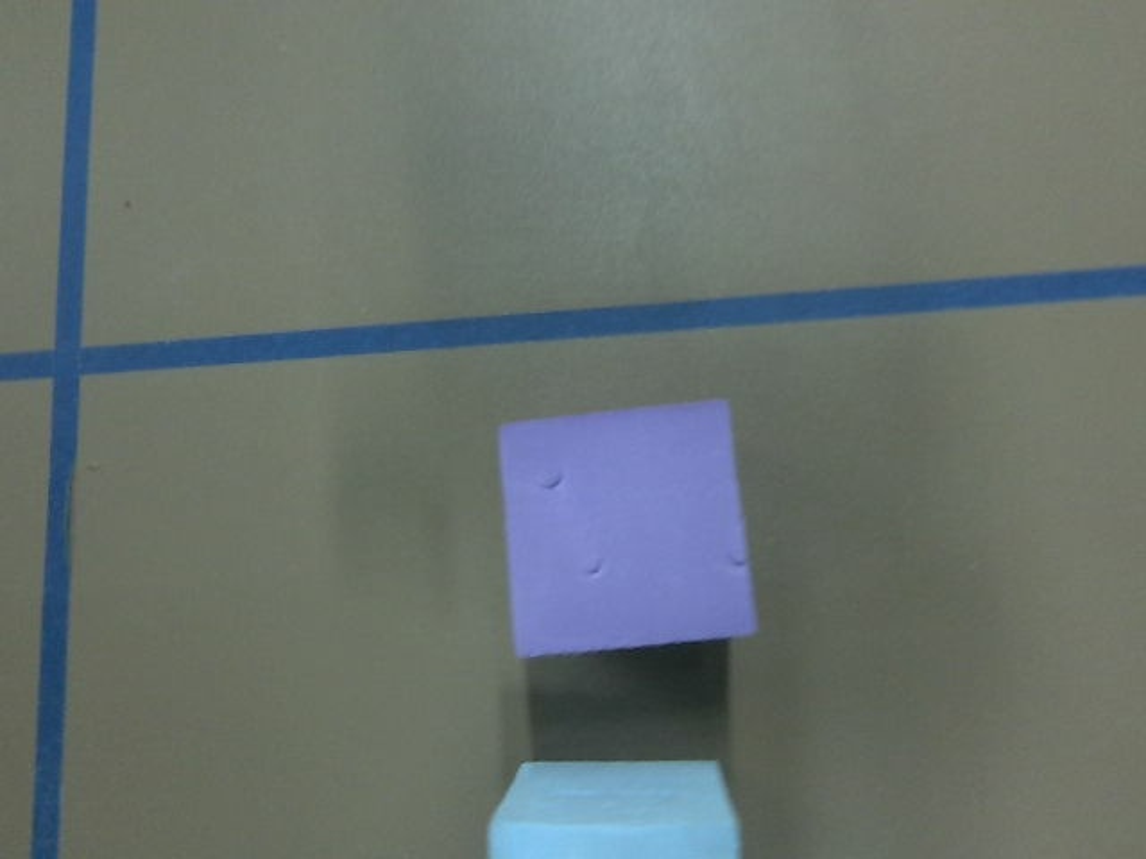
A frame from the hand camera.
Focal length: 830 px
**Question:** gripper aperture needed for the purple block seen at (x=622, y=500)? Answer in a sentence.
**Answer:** The estimated width of the purple block seen at (x=622, y=500) is 6.0 cm.

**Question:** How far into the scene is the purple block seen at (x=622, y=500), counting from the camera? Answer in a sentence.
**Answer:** The z-distance from the camera to the purple block seen at (x=622, y=500) is 21.5 cm.

